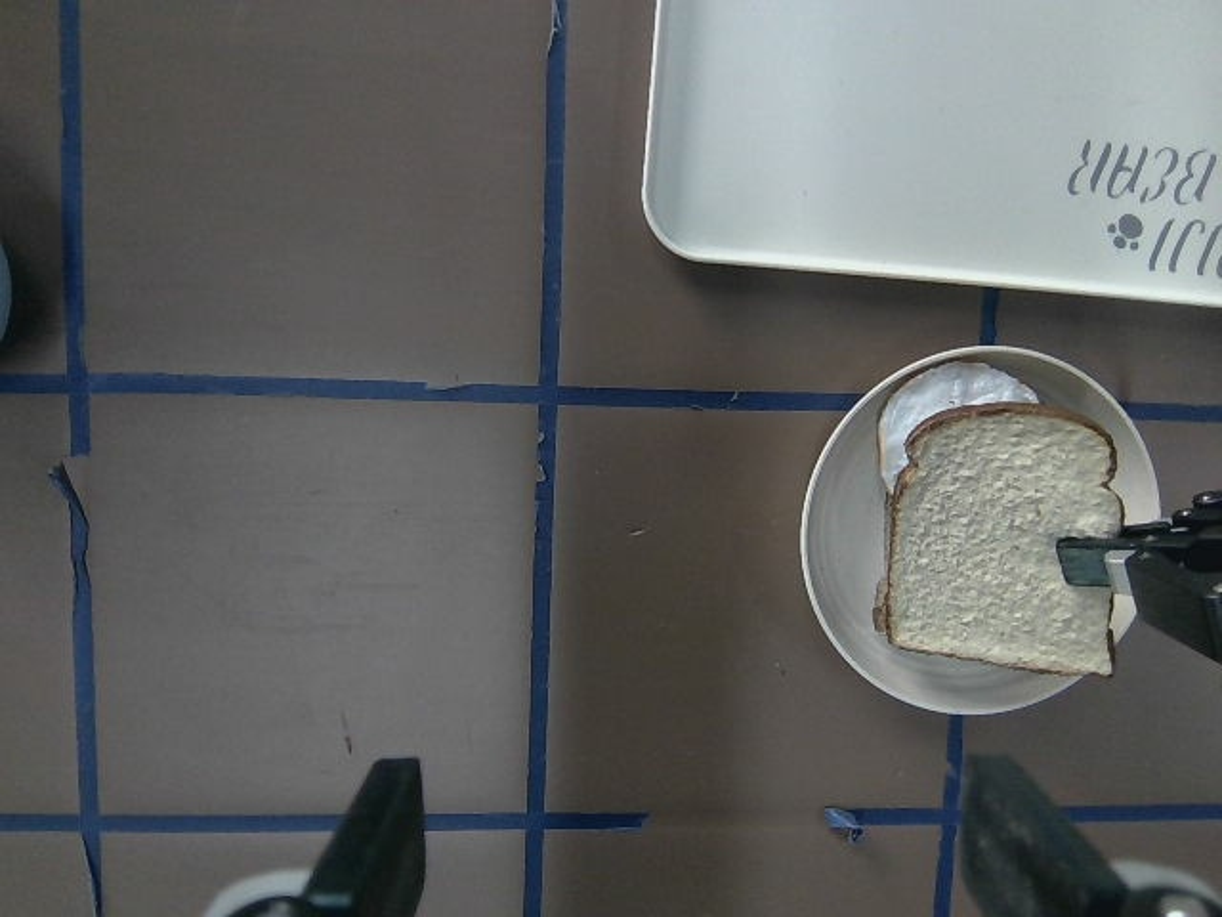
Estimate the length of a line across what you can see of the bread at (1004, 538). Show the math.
Actual span ~ 13.0 cm
Endpoints: (992, 662), (1019, 404)
Span in pixels = sqrt((1019 - 992)**2 + (662 - 404)**2) = 259 px
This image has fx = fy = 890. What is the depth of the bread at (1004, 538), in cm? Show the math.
Depth = focal length * actual span / span in pixels = 890 * 13.0 / 259 = 44.7 cm
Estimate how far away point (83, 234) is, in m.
0.45
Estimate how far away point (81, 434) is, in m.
0.46
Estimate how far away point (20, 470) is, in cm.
45.4
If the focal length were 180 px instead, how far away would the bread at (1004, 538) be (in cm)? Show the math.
Depth = focal length * actual span / span in pixels = 180 * 13.0 / 259 = 9.0 cm
